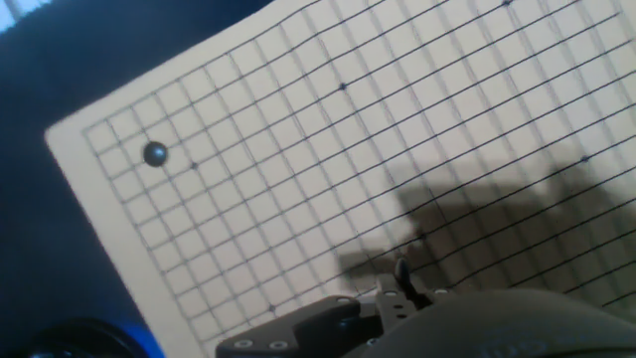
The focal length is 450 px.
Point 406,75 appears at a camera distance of 14in.
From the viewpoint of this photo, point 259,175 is 15in away.
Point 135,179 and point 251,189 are 4in apart.
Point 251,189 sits 15in from the camera.
